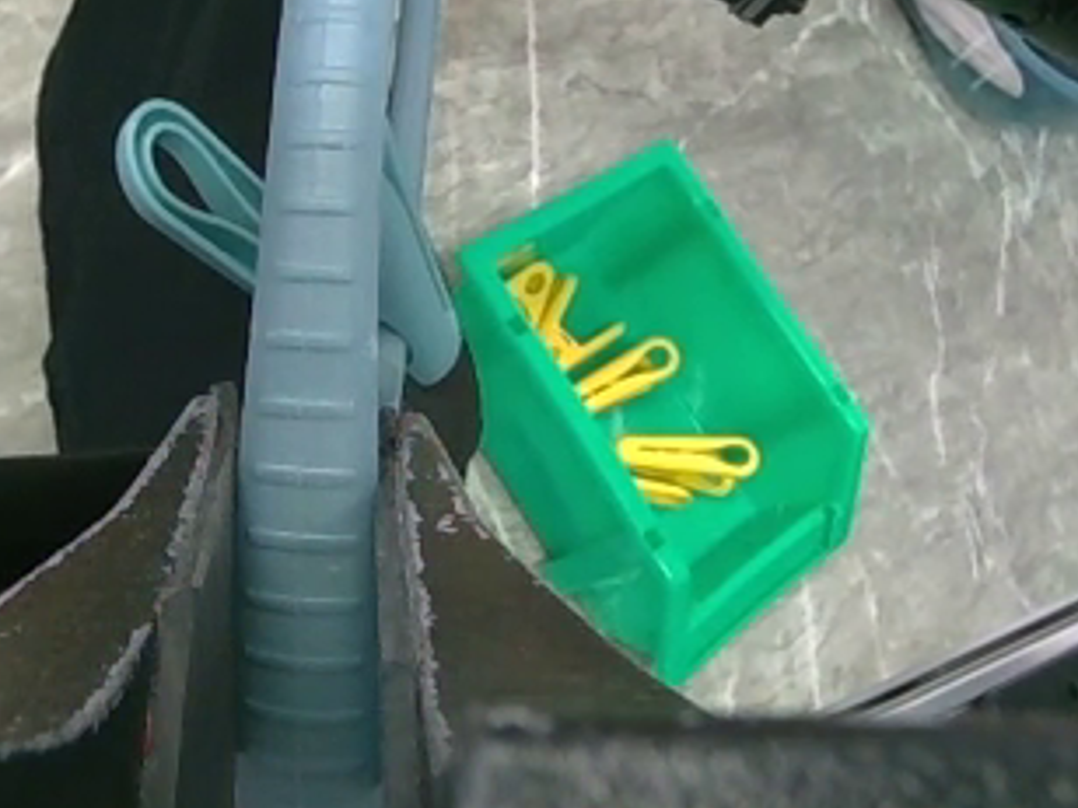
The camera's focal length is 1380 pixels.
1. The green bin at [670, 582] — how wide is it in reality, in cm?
about 13.0 cm
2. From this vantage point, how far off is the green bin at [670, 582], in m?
about 0.479 m
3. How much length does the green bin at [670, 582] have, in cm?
about 18.3 cm
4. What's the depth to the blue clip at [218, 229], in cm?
about 17.9 cm
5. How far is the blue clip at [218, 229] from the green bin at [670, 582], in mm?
about 344 mm
